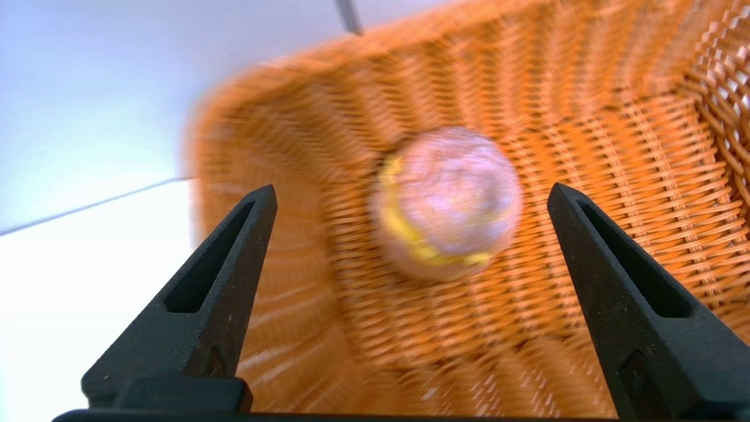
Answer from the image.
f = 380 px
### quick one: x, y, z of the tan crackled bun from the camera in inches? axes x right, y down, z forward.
(1.2, -0.2, 6.7)

